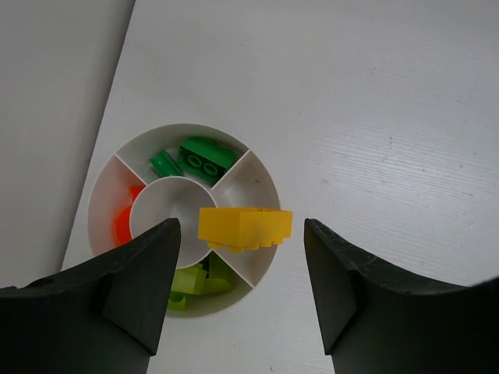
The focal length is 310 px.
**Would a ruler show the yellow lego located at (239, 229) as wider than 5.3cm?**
No.

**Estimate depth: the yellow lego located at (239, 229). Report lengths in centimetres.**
Approx. 17.0cm.

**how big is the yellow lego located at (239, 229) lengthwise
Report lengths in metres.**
Approx. 0.062m.

